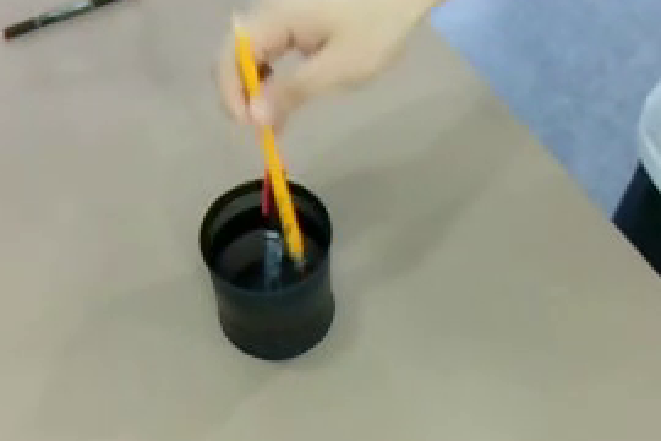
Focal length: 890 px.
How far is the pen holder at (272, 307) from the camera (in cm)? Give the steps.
Actual size ≈ 9.5 cm
Edges: (265, 216), (270, 358)
Size in the image = √((270 - 265)² + (358 - 216)²) = 142 px
Depth = focal length × actual size / size in the image = 890 × 9.5 / 142 = 59.5 cm
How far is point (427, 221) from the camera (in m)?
0.655
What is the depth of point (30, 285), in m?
0.633
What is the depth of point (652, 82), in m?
1.937
